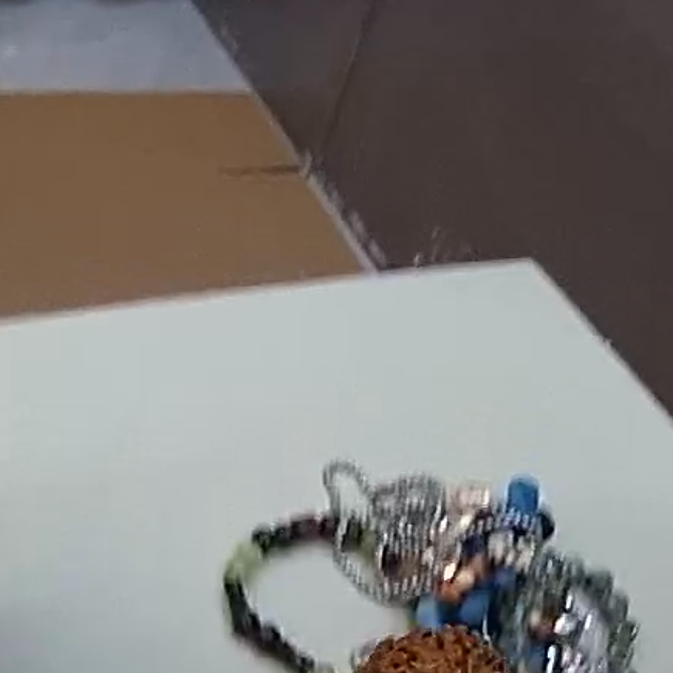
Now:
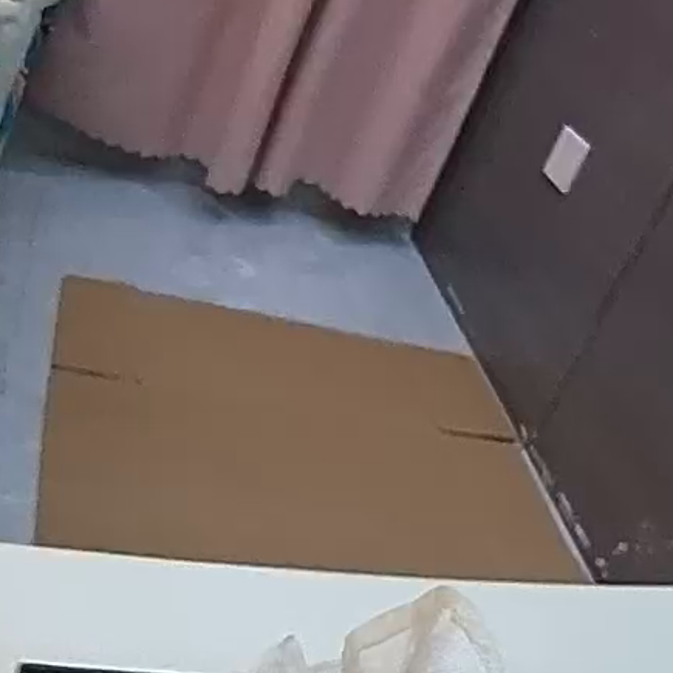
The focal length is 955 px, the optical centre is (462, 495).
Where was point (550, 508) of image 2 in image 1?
[341, 230]
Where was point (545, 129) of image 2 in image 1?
out of view
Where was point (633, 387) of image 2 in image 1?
[409, 94]
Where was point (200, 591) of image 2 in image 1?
out of view
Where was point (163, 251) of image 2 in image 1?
out of view
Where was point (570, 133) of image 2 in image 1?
out of view
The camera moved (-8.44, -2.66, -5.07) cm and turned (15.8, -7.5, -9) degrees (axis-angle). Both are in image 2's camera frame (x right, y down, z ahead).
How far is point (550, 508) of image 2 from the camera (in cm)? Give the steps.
Match in image 1: (341, 230)
Lens distortion: too large to triangulate
Depth by eye ≈ 129.1 cm
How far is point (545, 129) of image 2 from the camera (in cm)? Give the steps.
Match in image 1: out of view, so can't triangulate
Depth by eye ≈ 145.4 cm
